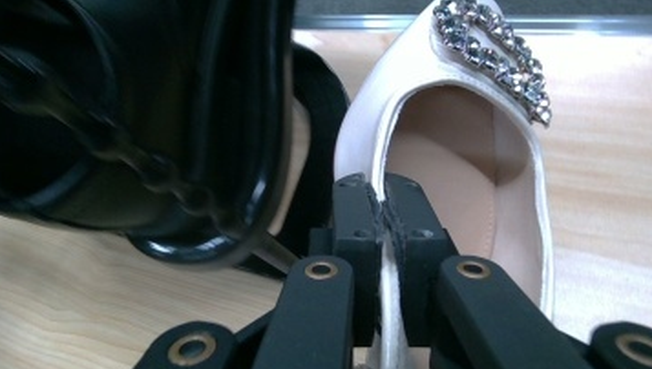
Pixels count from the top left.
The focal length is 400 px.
How far is point <223, 203> from where the picture was taken in millimeters? Roughly is fine.

about 207 millimeters

Farther one, point <369, 280> or point <254, 260>?

point <254, 260>

Now find how far point <223, 203> is from point <375, 53>. Measure in millimeters. Roughly is fine.

about 254 millimeters

depth from camera for point <375, 53>
Measure in millimeters. Roughly is fine.

about 393 millimeters

Could you estimate how far point <44, 245> is from the camera in millimeters? Roughly is fine.

about 416 millimeters

From where this photo was taken, how far away is point <402, 337> in millimeters? Roughly is fine.

about 82 millimeters

How far into the scene is point <302, 307>, counting from the camera in millimeters? Roughly is fine.

about 63 millimeters

